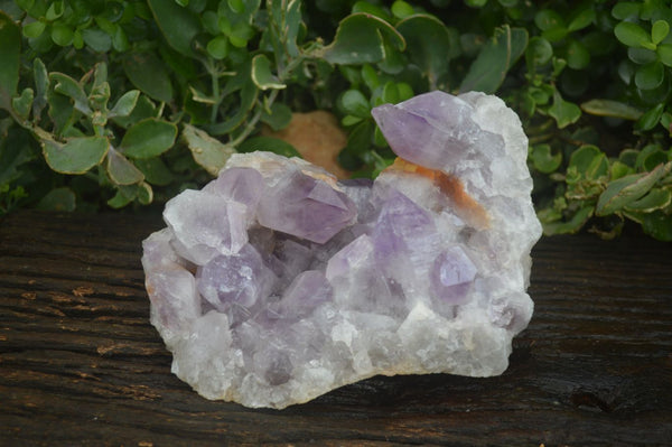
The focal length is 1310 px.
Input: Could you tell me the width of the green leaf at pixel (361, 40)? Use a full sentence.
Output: Measured across, the green leaf at pixel (361, 40) comes to 0.9 inches.
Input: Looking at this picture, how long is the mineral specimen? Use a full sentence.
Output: Measured along its longest side, the mineral specimen is about 5.9 inches.
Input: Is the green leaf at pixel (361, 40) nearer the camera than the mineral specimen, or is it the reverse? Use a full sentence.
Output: Between the green leaf at pixel (361, 40) and the mineral specimen, the one that comes first in depth is the mineral specimen.
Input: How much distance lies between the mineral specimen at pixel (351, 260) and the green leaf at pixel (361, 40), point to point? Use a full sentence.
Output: The mineral specimen at pixel (351, 260) and the green leaf at pixel (361, 40) sit about 5.3 inches from each other.
